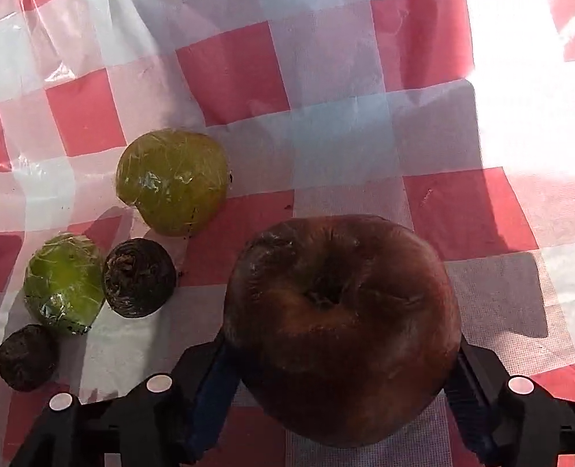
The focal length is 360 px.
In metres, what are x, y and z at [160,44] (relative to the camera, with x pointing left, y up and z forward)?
(0.076, 0.106, 0.174)

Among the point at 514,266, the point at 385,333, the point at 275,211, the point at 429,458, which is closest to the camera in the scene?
the point at 385,333

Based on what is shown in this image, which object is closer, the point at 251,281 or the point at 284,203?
the point at 251,281

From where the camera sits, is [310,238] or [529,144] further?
[529,144]

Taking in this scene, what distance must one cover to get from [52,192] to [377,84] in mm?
244

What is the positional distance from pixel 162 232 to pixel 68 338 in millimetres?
81

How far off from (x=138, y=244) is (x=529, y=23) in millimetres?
238

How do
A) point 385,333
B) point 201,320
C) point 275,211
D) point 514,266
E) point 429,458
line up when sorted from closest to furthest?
point 385,333 → point 429,458 → point 514,266 → point 201,320 → point 275,211

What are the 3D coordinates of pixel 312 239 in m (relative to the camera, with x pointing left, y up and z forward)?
(-0.006, -0.002, 0.085)

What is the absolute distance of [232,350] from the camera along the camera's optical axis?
8.8 cm

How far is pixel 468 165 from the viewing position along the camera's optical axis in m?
0.169

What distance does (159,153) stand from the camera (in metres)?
0.166

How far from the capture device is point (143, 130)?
0.209 metres

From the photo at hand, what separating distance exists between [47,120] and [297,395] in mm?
239

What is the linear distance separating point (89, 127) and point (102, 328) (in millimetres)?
131

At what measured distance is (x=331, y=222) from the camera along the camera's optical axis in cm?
8.6

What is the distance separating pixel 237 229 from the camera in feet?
0.593

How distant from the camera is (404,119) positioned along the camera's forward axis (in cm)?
18.6

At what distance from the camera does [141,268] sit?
154 millimetres

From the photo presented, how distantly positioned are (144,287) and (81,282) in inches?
1.68

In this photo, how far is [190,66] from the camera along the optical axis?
0.605ft

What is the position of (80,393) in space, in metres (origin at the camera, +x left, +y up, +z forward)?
(0.104, -0.077, 0.140)

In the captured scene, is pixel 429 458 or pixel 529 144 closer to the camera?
pixel 429 458
